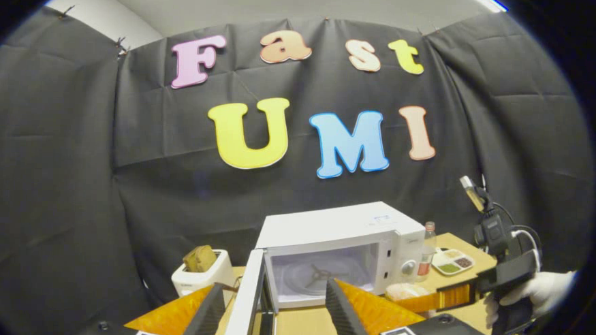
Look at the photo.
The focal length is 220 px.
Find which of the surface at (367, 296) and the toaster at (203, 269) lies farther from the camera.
toaster at (203, 269)
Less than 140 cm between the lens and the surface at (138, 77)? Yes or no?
yes
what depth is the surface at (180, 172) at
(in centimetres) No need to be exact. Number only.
82
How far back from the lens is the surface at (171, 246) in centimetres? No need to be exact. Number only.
79
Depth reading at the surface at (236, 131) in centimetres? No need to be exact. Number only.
89
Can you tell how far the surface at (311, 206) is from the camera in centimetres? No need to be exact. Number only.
95
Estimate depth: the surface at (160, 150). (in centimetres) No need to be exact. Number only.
81
